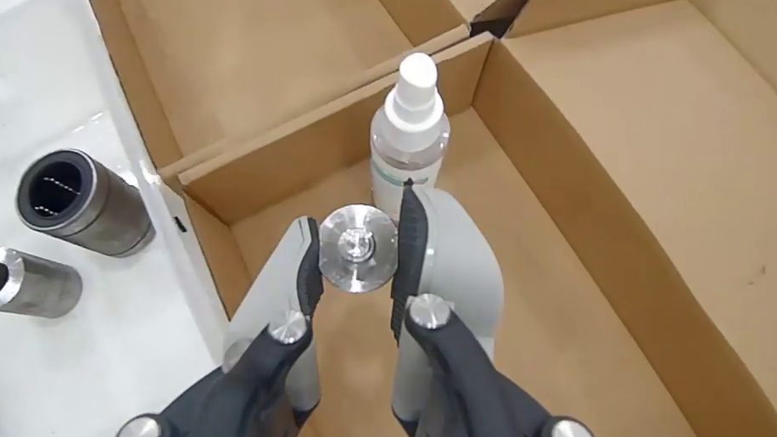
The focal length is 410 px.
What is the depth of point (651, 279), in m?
0.22
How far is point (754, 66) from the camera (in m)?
0.29
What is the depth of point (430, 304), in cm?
9.1
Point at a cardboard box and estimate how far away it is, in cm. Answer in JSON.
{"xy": [710, 296], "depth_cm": 19.8}
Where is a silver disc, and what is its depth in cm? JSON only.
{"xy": [359, 243], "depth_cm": 12.6}
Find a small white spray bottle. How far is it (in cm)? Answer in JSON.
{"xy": [408, 134], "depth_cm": 18.1}
